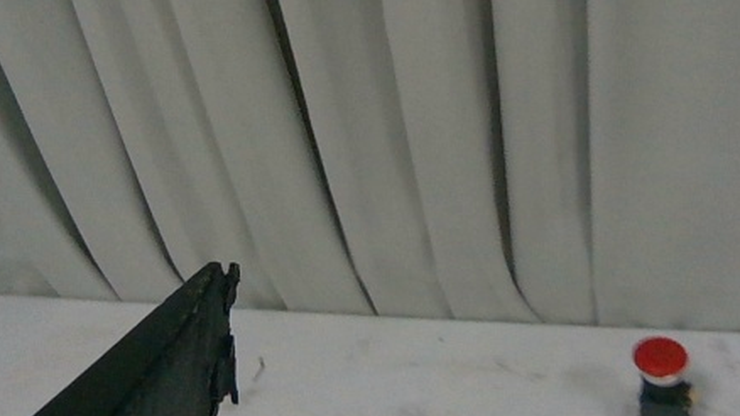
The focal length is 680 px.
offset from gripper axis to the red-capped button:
0.161 meters right, 0.322 meters down.
